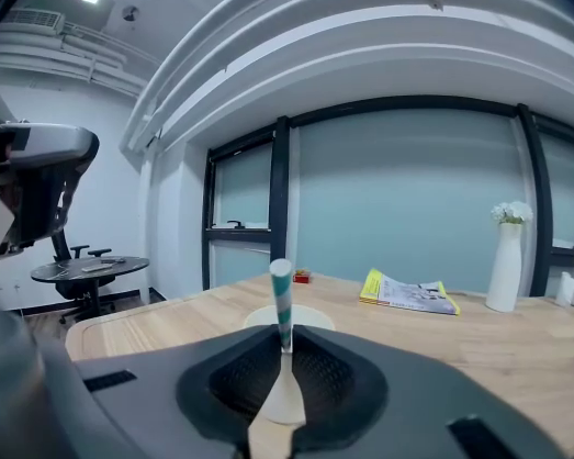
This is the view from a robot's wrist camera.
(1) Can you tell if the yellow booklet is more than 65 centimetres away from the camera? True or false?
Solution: false
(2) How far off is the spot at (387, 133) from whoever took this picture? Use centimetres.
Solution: 82.4 centimetres
